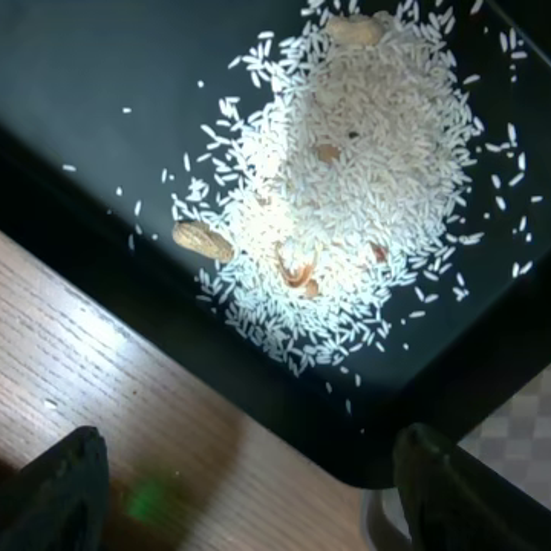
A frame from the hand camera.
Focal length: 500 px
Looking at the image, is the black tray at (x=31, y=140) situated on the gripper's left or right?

Left, judging by the image.

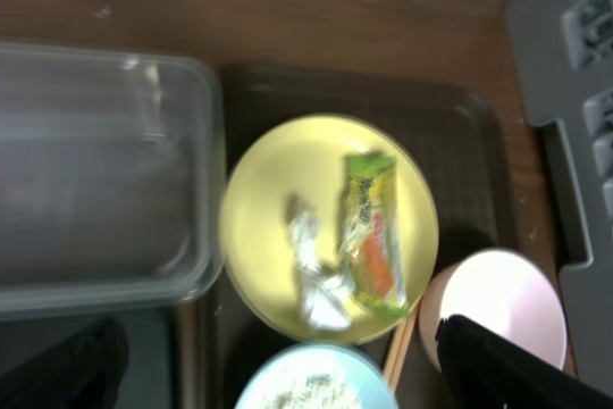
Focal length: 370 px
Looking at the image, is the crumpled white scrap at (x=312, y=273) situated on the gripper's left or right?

Right, judging by the image.

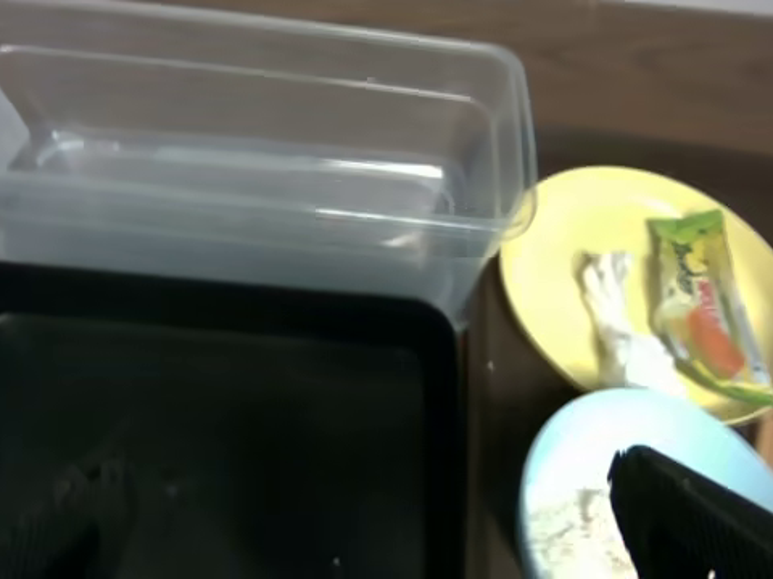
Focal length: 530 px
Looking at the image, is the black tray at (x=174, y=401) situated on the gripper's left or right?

Left, judging by the image.

